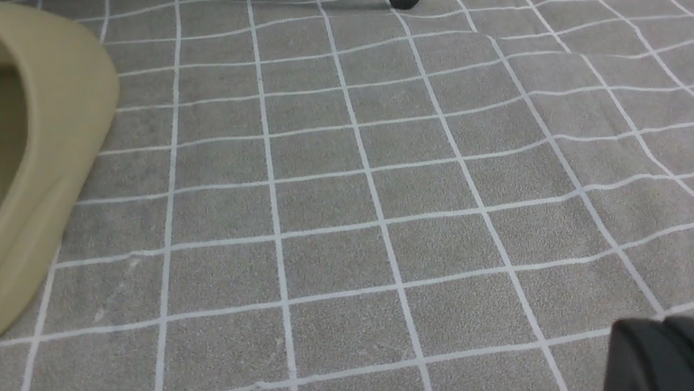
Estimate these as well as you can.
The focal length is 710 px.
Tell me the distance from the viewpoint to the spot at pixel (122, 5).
About 510 mm.
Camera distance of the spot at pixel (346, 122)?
About 392 mm.
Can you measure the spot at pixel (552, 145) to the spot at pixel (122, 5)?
About 318 mm.
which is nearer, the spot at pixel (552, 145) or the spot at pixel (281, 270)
The spot at pixel (281, 270).
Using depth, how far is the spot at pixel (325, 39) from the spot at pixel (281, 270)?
About 205 mm.
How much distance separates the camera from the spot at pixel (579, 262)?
About 305 mm.
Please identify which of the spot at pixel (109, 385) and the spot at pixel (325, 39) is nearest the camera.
The spot at pixel (109, 385).
